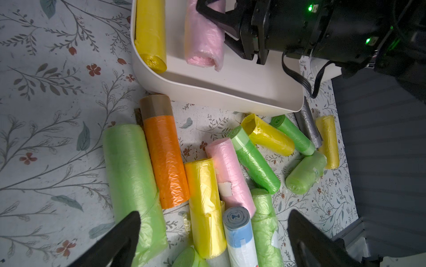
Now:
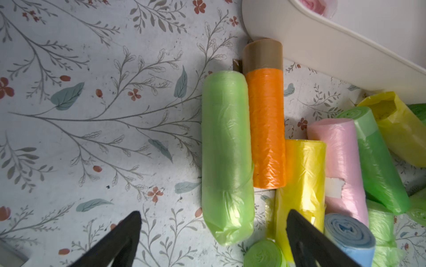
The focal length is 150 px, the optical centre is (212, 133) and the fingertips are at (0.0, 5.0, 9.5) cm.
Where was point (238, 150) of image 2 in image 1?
[138, 185]
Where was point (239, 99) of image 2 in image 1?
[135, 145]
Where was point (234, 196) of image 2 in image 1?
[141, 223]
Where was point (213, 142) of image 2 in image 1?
[116, 184]
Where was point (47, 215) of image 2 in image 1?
out of view
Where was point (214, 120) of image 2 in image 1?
[113, 167]
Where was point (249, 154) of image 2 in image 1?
[153, 184]
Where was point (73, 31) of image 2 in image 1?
out of view
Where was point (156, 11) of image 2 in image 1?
[46, 78]
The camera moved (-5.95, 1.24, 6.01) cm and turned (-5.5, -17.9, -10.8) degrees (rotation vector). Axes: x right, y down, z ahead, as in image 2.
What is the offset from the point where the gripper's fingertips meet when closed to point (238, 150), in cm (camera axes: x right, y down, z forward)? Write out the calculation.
Same point in image 1: (138, 185)
Lens distortion: small
With the camera's turn undone = (138, 185) rotated by (5.5, 17.9, 10.8) degrees = (185, 156)
Disparity in x = 185 − 238 = -53 px
Pixels from centre = 185 − 212 = -27 px
Depth = (focal length × move right − pixels from centre × move ahead) ÷ disparity = (150 × (-5.95) − (-27) × 6.01) ÷ (-53) = (-892.5 − (-162.27)) ÷ (-53) = -730.23 ÷ (-53) = 13.8 cm
Right of the camera = (x − centre x) × depth ÷ focal length = (238 − 212) × 13.8 ÷ 150 = 2.4 cm
Down from the camera = (y − centre y) × depth ÷ focal length = (150 − 133) × 13.8 ÷ 150 = 1.6 cm
Offset = (right, down, depth) − fingertips = (2.4, 1.6, 13.8) − (0.0, 5.0, 9.5) = (2.4, -3.4, 4.3) cm
Between the fingers? no
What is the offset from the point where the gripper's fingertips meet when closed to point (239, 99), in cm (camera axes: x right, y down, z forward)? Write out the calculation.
Same point in image 1: (135, 145)
Lens distortion: small
With the camera's turn undone = (135, 145) rotated by (5.5, 17.9, 10.8) degrees = (188, 121)
Disparity in x = 188 − 239 = -51 px
Pixels from centre = 188 − 212 = -24 px
Depth = (focal length × move right − pixels from centre × move ahead) ÷ disparity = (150 × (-5.95) − (-24) × 6.01) ÷ (-51) = (-892.5 − (-144.24)) ÷ (-51) = -748.26 ÷ (-51) = 14.7 cm
Right of the camera ≈ 2.6 cm
Down from the camera ≈ -3.1 cm
Offset = (right, down, depth) − fingertips = (2.6, -3.1, 14.7) − (0.0, 5.0, 9.5) = (2.6, -8.1, 5.2) cm
Between the fingers? no
